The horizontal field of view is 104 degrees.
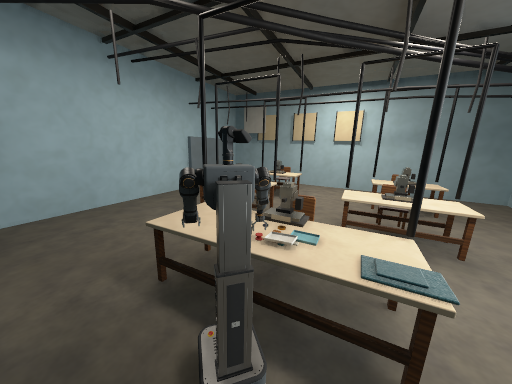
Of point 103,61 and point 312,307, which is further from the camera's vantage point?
point 103,61

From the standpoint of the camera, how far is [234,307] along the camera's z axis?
1107 millimetres

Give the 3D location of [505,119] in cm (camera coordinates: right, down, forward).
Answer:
(737.3, -214.2, 593.6)

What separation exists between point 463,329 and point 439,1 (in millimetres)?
4763

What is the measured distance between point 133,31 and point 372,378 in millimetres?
6349

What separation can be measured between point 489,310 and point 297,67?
6.41m

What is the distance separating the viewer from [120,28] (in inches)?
170.25

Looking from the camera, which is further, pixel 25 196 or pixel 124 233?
pixel 25 196

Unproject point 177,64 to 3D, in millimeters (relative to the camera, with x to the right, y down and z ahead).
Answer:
(-2417, -3926, 6185)

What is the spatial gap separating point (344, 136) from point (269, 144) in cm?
323.8

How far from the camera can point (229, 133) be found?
1.07 m

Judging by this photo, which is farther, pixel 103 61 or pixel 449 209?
pixel 103 61

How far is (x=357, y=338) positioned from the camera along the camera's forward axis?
1.40m

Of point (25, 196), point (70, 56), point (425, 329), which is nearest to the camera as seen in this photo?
point (425, 329)

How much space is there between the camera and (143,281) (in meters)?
2.38

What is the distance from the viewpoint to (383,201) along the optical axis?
3.42 meters

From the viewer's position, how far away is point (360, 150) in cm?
778.1

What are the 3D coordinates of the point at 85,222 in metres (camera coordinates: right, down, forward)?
(-3.470, 0.621, 4.088)

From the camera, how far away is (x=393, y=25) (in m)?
3.97

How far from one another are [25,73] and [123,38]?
208.5 cm

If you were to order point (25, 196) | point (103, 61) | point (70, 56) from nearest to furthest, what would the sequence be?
point (25, 196)
point (70, 56)
point (103, 61)

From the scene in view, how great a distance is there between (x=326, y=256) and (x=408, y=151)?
7581 millimetres

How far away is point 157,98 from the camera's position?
6.15 metres
